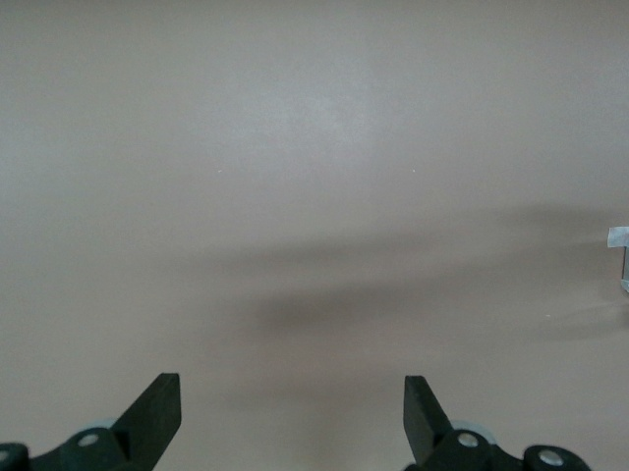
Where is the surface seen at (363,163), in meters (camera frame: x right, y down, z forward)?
(0.064, -0.108, 0.540)

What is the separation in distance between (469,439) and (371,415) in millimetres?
555

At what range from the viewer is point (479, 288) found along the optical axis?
573 mm

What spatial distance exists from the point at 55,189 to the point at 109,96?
0.513 feet

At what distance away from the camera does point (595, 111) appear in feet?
1.74

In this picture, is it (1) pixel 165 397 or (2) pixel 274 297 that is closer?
(1) pixel 165 397

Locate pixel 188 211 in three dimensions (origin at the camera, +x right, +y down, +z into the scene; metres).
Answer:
(-0.187, -0.041, 0.550)

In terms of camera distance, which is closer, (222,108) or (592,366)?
(222,108)

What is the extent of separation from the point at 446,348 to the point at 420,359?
0.04 meters

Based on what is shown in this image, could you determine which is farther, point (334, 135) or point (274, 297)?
point (274, 297)

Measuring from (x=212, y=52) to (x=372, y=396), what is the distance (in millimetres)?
561

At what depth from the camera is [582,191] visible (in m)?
0.55

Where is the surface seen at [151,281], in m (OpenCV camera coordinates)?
(-0.248, 0.062, 0.568)

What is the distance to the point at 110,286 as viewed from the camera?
56.9 centimetres

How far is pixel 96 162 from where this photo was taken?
0.54 metres

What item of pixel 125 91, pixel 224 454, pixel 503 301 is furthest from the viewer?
pixel 224 454

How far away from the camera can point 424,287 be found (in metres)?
0.57

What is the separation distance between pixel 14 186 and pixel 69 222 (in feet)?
0.29

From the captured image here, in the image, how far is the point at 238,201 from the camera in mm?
548

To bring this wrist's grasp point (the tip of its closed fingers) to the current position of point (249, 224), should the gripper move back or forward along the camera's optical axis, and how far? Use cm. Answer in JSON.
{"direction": "forward", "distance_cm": 39.0}

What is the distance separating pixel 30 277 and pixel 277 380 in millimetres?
404

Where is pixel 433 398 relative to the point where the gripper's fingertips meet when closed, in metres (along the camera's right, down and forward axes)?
(0.052, -0.005, -0.028)

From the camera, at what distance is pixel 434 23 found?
0.51 metres

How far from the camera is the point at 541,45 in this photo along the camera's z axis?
51.3cm

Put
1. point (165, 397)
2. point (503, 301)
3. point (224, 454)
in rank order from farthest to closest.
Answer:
1. point (224, 454)
2. point (503, 301)
3. point (165, 397)

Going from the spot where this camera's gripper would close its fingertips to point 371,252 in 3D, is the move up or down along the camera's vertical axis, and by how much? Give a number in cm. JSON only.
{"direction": "up", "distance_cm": 4.3}

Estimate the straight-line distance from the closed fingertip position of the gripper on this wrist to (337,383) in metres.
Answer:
0.47
